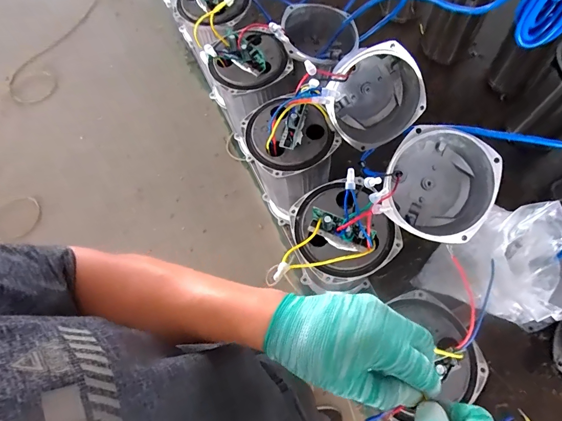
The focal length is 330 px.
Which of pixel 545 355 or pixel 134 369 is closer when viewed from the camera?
pixel 134 369

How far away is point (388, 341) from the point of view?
0.805ft

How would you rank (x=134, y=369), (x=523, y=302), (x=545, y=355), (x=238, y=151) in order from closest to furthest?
1. (x=134, y=369)
2. (x=523, y=302)
3. (x=545, y=355)
4. (x=238, y=151)

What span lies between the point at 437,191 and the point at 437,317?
6.87 inches

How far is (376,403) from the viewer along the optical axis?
25.6 centimetres

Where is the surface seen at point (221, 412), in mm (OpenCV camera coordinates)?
(-47, 165, 276)

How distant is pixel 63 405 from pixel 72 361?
27mm

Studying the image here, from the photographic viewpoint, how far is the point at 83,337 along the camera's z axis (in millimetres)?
234

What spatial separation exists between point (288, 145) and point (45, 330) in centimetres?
34.0

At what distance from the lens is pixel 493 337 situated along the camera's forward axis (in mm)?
604

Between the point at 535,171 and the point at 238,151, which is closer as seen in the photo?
the point at 535,171

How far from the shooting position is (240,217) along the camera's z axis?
1.652 meters

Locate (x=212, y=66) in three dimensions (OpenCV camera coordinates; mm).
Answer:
(-107, -233, 549)

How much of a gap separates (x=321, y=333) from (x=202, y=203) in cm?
155.4

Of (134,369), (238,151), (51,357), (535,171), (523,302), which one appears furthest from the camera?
(238,151)

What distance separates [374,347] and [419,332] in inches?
1.87

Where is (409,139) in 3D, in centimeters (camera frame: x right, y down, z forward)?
(15.7, -8.6, 38.8)

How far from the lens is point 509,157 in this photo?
743 mm

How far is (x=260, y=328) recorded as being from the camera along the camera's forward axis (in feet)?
0.940

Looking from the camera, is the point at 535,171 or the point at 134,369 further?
the point at 535,171

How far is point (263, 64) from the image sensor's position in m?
0.538

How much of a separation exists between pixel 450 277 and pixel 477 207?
188mm

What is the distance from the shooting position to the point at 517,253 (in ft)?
1.640
